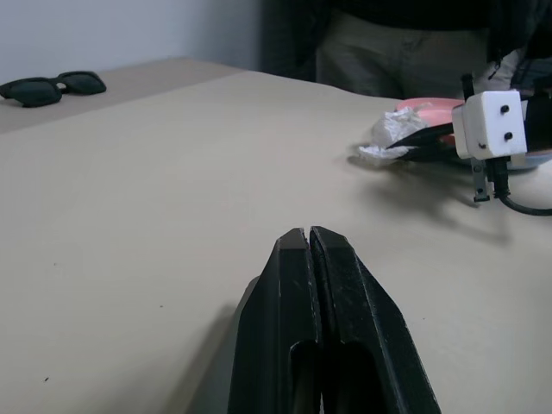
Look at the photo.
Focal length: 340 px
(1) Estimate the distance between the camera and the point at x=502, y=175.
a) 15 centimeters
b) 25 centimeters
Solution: b) 25 centimeters
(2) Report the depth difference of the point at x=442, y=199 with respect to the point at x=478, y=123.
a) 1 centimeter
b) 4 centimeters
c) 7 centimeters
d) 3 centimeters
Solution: c) 7 centimeters
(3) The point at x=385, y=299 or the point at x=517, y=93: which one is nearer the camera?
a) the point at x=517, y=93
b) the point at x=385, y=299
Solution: b) the point at x=385, y=299
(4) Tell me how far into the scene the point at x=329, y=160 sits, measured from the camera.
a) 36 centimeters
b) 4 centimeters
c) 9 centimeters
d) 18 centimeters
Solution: a) 36 centimeters
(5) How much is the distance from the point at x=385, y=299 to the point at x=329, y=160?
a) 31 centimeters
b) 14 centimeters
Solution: a) 31 centimeters
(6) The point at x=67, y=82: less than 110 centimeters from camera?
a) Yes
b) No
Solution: a) Yes
